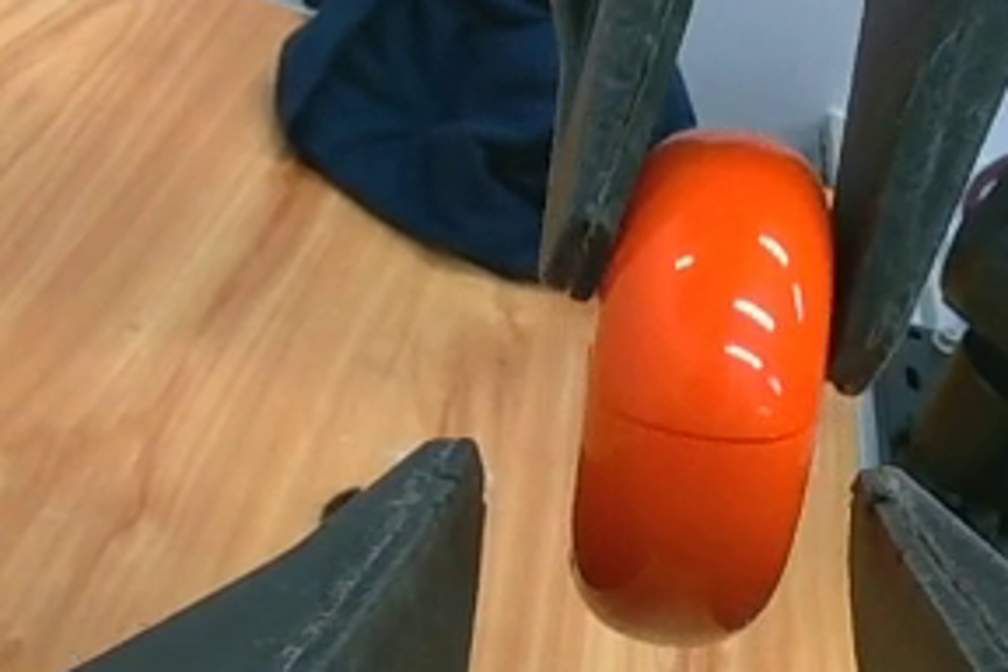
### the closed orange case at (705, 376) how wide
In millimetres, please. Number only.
19

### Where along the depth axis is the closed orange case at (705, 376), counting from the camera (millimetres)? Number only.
108

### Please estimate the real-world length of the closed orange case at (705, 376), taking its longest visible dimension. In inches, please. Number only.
1.7

